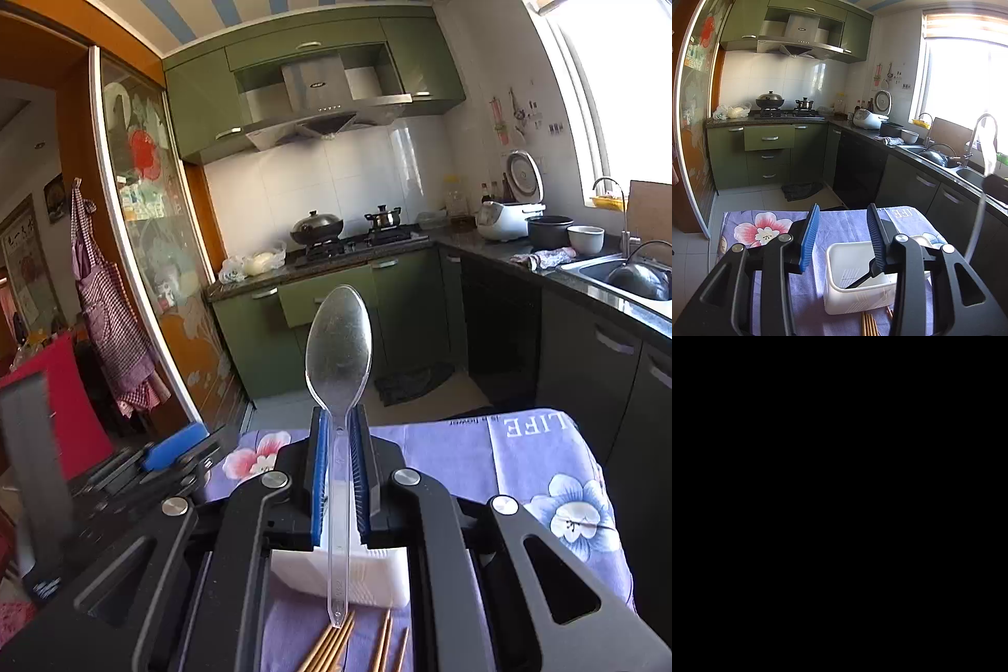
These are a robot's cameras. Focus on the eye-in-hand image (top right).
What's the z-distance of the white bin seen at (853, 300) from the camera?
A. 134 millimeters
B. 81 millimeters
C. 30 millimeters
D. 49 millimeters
A.
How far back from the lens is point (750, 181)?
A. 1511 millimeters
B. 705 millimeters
A.
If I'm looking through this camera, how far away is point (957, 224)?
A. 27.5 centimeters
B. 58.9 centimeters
B.
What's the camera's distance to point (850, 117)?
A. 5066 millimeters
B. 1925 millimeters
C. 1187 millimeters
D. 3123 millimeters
B.
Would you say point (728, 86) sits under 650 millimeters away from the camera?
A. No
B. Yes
A.
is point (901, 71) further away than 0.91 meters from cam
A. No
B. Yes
B.
